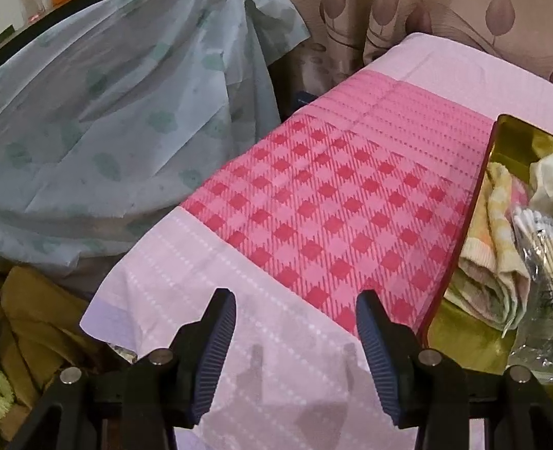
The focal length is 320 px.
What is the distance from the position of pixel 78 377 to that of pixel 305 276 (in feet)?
0.543

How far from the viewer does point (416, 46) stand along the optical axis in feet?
1.330

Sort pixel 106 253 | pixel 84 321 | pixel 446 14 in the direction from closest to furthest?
pixel 84 321
pixel 446 14
pixel 106 253

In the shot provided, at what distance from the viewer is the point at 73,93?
1.521 ft

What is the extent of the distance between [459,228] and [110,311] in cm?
32.4

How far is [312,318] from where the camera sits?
0.195m

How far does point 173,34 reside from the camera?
0.536 m

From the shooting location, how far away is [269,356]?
0.185m

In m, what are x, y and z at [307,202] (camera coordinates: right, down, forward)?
(0.025, -0.018, 0.251)

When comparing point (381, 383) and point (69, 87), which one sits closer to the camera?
point (381, 383)

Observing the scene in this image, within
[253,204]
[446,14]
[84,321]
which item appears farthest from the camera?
[446,14]

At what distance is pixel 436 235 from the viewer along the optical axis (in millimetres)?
216

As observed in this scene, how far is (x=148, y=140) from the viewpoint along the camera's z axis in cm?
61.9

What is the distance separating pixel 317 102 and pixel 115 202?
49.0 cm

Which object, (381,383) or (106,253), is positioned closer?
(381,383)

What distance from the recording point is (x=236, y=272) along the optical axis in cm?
22.4

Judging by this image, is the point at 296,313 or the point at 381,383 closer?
the point at 381,383

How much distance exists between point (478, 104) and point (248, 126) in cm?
57.4

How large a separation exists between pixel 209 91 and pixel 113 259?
440 millimetres

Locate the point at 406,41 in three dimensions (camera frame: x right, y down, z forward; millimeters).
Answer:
(210, -298, 420)

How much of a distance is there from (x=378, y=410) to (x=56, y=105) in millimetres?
640

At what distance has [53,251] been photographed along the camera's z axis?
1.796 ft

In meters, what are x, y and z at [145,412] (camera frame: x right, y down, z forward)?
(-0.030, 0.042, 0.057)
